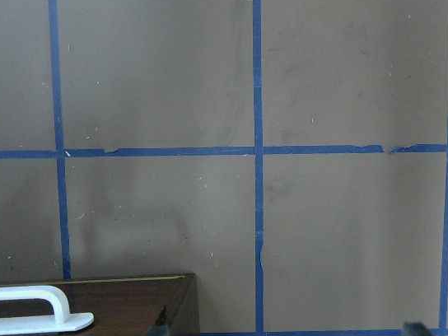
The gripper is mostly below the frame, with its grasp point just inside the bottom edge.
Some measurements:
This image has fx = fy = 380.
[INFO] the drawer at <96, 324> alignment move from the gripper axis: left: 0.161 meters and down: 0.085 meters
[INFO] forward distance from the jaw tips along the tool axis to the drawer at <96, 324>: 0.187 meters
